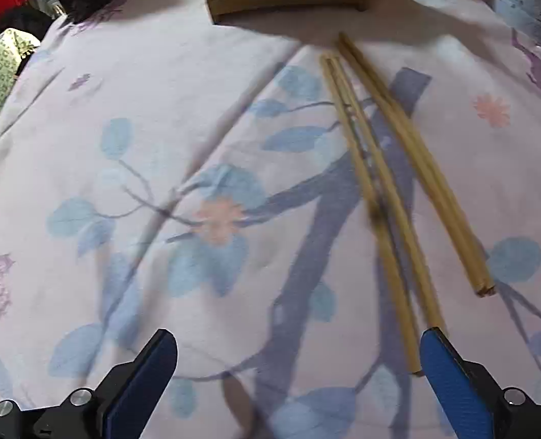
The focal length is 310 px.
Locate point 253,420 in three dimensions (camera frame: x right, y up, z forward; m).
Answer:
(-0.010, -0.090, 0.120)

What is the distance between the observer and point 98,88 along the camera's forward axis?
0.748 feet

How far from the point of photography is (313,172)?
0.551 ft

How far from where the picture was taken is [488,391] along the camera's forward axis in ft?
0.201

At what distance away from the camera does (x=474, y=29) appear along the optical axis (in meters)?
0.220

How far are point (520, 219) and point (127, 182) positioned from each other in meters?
0.239

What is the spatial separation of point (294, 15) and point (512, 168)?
0.217 m

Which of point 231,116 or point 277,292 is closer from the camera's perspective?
point 277,292

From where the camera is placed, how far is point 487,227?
14.3 cm

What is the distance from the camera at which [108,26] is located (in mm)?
284

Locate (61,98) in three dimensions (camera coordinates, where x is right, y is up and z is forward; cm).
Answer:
(-20.1, 11.9, 23.4)

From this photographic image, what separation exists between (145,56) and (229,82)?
3.99 inches

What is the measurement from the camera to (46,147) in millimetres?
209

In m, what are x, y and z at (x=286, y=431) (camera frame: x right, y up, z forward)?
(0.005, -0.094, 0.117)

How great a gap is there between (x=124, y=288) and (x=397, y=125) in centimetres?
18.1

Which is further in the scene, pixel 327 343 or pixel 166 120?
pixel 166 120

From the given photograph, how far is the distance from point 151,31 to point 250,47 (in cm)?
12.1

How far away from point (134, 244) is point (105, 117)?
116mm

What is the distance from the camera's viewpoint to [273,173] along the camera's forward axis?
0.170m

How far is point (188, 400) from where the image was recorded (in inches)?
5.00

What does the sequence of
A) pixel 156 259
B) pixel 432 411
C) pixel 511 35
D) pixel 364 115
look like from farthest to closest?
pixel 511 35, pixel 364 115, pixel 156 259, pixel 432 411

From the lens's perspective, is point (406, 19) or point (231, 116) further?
point (406, 19)

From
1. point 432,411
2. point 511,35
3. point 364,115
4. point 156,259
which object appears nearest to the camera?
point 432,411
